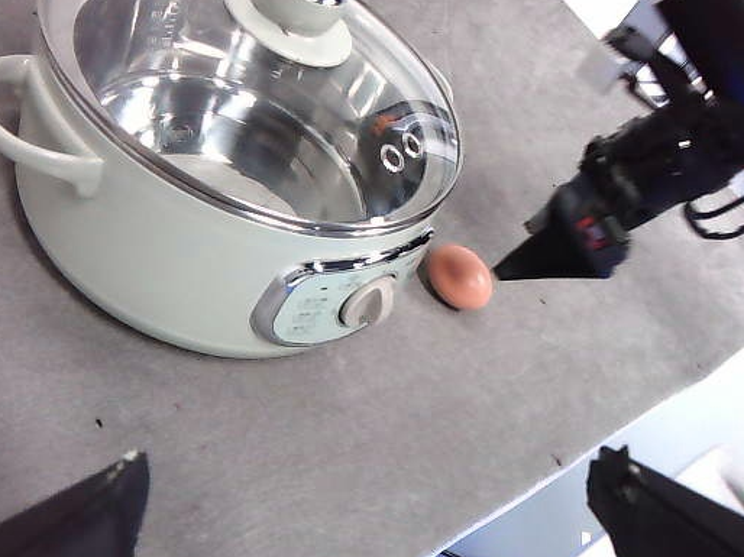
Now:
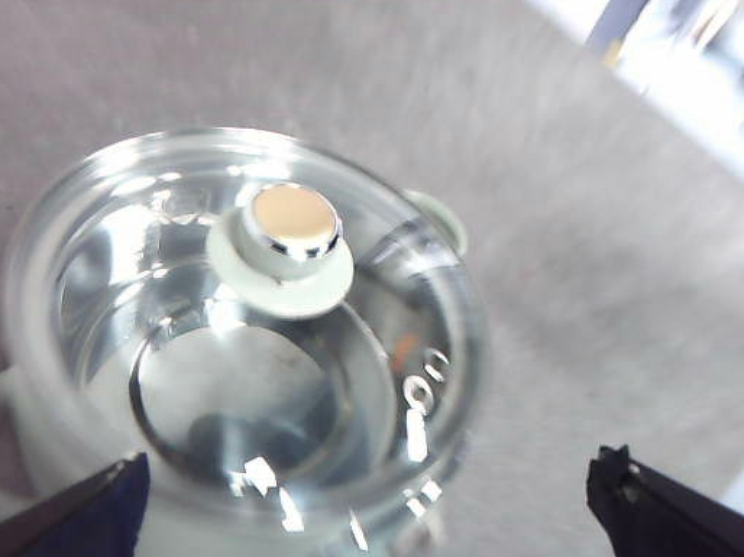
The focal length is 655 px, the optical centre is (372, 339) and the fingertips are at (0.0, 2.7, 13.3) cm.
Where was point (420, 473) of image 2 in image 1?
[385, 233]
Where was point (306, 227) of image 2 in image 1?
out of view
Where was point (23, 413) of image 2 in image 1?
[40, 93]
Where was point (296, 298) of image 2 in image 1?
[298, 47]
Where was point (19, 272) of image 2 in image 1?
out of view
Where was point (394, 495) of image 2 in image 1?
[358, 242]
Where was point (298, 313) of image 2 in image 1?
[298, 60]
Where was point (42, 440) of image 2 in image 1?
[56, 116]
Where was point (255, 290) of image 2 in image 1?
[264, 31]
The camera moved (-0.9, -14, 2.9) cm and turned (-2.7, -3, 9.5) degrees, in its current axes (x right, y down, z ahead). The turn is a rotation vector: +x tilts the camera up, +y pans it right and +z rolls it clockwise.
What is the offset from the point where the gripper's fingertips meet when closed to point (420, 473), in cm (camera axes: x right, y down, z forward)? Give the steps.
Match in image 1: (385, 233)
Lens distortion: small
Corrected for the turn = (385, 233) rotated by (2.7, 3, -9.5) degrees = (399, 197)
Shift in y = 197 - 473 = -276 px
Pixels from centre = 197 - 339 = -142 px
Depth = (focal length × move down - pixels from centre × move ahead) / shift = (655 × (-14) - (-142) × 2.9) / (-276) = (-9170 - (-411.8)) / (-276) = -8758.2 / (-276) = 31.7 cm
Right of the camera = (x - centre x) × depth / focal length = (420 - 372) × 31.7 / 655 = 2.3 cm
Down from the camera = (y - centre y) × depth / focal length = (473 - 339) × 31.7 / 655 = 6.5 cm
From the fingertips = (right, down, depth) - fingertips = (2.3, 6.5, 31.7) - (0.0, 2.7, 13.3) = (2.3, 3.8, 18.4) cm
If I closed now, would that point be between the fingertips? no
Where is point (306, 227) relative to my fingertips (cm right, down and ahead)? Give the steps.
Match in image 1: out of view, so can't triangulate
Depth by eye ≈ 29.9 cm
Right of the camera = (x - centre x) × depth / focal length = (306 - 372) × 29.9 / 655 = -3.0 cm
Down from the camera = (y - centre y) × depth / focal length = (227 - 339) × 29.9 / 655 = -5.1 cm
From the fingertips = (right, down, depth) - fingertips = (-3.0, -5.1, 29.9) - (0.0, 2.7, 13.3) = (-3.0, -7.8, 16.6) cm
If I closed now, would that point be between the fingertips? no
